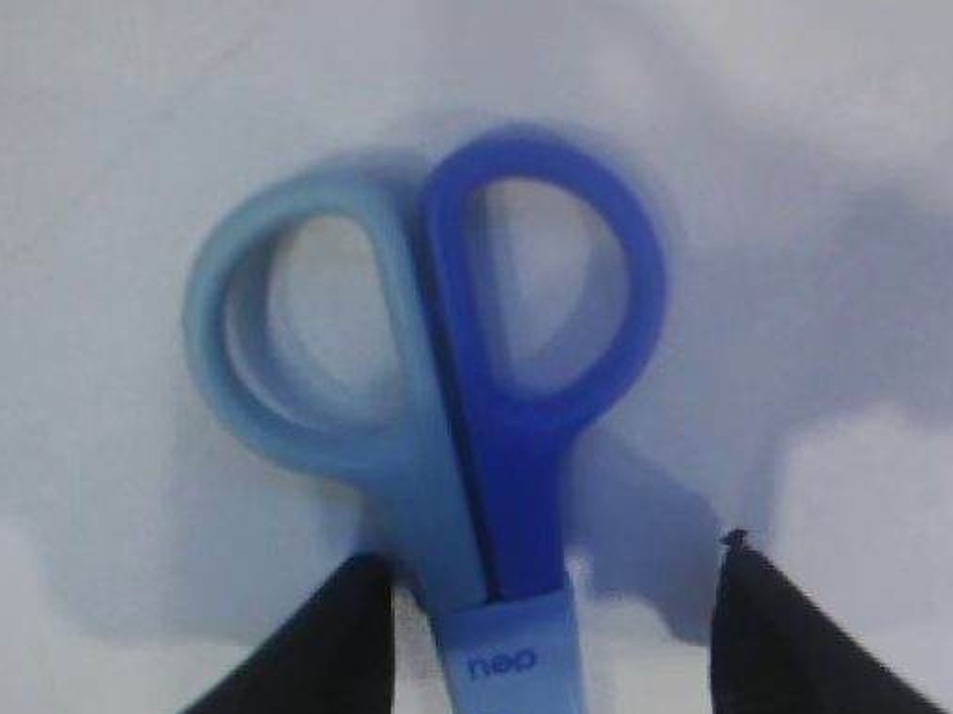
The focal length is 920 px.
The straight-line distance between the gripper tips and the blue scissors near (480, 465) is 26 mm.
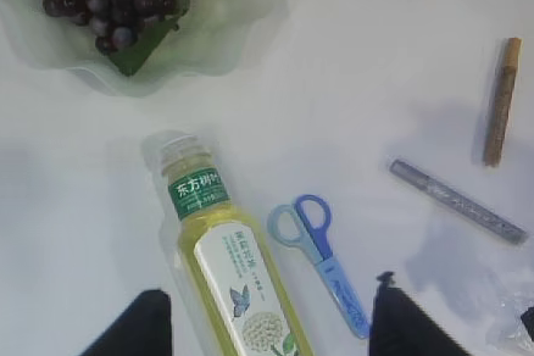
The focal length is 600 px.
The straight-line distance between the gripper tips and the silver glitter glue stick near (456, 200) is 425 mm.
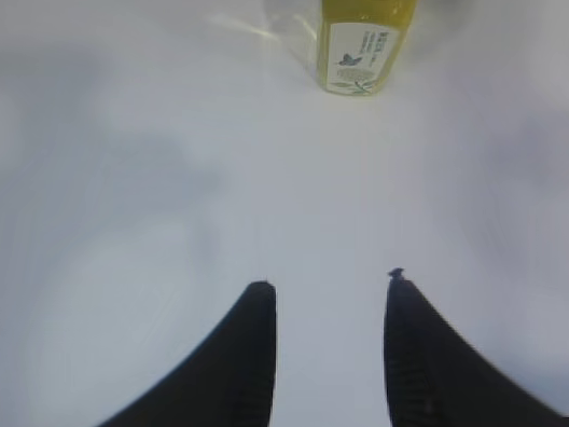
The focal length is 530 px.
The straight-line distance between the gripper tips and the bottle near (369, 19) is 244 mm.
